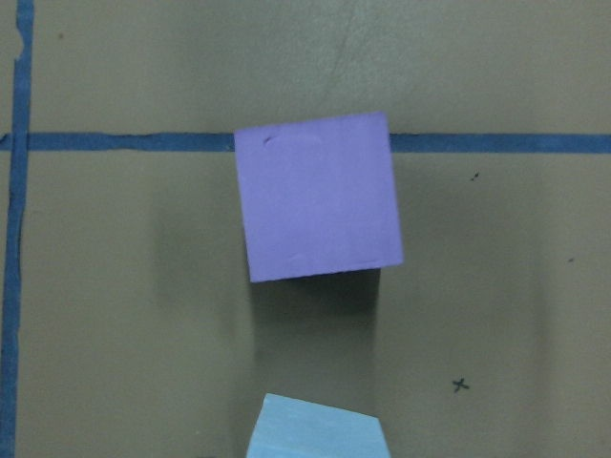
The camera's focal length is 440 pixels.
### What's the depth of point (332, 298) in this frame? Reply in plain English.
The z-distance from the camera to point (332, 298) is 9.5 in.

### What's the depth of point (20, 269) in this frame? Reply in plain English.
The z-distance from the camera to point (20, 269) is 9.7 in.

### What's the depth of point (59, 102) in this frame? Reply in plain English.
The z-distance from the camera to point (59, 102) is 9.8 in.

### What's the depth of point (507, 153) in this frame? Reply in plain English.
The z-distance from the camera to point (507, 153) is 9.6 in.

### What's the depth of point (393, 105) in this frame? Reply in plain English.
The z-distance from the camera to point (393, 105) is 9.7 in.

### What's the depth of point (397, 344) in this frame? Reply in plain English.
The z-distance from the camera to point (397, 344) is 9.5 in.

